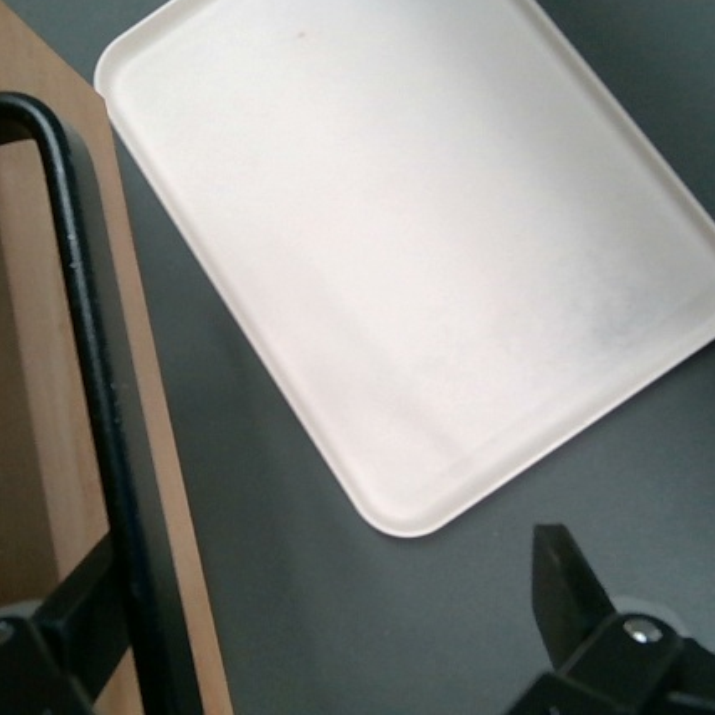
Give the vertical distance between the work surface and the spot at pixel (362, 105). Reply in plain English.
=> It's 0.0 cm up.
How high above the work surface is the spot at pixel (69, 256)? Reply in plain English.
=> It's 27.8 cm up.
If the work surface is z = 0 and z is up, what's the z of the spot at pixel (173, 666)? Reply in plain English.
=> It's 28.0 cm up.
